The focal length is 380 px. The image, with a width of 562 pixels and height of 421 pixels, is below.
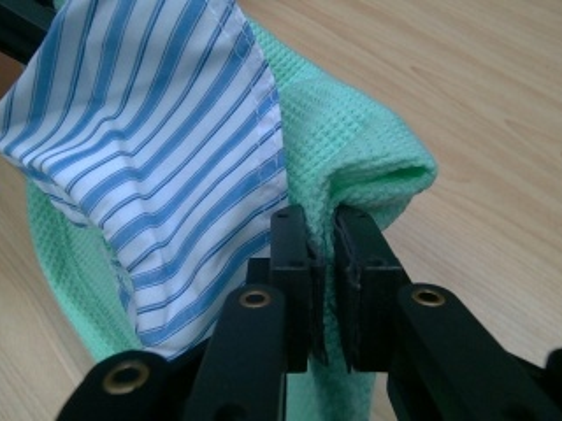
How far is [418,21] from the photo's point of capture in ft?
1.013

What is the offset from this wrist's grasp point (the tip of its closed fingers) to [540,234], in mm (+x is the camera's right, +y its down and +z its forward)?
(136, 7, 101)

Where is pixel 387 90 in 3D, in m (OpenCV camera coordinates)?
(0.075, -0.085, 0.269)

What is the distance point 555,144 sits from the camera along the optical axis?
24.4 cm

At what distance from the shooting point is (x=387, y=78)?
276 millimetres

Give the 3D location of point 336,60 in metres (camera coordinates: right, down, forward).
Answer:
(0.042, -0.113, 0.286)

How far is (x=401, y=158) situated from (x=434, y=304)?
4.1 cm

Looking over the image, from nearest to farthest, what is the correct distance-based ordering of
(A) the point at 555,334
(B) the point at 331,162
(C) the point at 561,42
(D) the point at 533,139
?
(B) the point at 331,162 < (A) the point at 555,334 < (D) the point at 533,139 < (C) the point at 561,42

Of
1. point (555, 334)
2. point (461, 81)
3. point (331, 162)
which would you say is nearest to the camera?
point (331, 162)

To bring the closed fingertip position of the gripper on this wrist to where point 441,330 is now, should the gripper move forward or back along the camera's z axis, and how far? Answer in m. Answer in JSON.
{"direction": "back", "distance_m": 0.053}

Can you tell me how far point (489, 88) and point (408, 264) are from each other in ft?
0.511

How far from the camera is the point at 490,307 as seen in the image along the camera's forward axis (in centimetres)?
19.3

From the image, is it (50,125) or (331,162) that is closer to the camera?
(331,162)

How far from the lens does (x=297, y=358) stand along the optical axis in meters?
0.074

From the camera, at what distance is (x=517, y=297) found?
0.196 metres

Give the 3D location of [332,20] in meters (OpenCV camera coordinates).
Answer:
(0.042, -0.156, 0.310)

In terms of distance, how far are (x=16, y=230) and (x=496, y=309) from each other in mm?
263

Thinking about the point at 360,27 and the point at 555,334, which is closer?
the point at 555,334

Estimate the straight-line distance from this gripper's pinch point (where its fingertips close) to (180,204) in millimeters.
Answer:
42

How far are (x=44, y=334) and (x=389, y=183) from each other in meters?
0.182

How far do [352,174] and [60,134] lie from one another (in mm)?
97

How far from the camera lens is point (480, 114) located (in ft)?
0.845

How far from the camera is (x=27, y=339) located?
0.612 feet

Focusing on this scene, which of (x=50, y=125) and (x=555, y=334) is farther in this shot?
(x=555, y=334)

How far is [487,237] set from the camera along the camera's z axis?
212mm

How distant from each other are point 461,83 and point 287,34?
0.137 m

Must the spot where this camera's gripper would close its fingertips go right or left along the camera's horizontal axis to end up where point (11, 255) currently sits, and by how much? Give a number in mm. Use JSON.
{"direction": "left", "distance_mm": 157}
